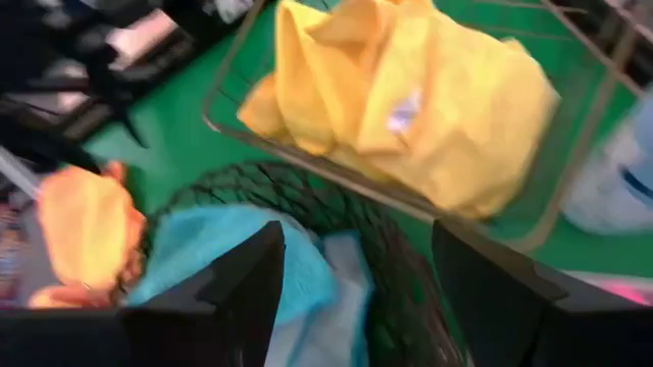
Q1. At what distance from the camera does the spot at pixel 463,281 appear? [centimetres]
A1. 8.4 centimetres.

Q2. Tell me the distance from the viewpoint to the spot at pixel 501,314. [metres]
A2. 0.070 metres.

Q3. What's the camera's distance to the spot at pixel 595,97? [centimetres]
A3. 28.8 centimetres.

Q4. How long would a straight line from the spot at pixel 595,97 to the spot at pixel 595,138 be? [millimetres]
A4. 39 millimetres.

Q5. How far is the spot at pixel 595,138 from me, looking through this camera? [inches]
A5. 11.0 inches.

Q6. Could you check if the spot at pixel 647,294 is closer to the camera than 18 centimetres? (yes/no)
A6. No.

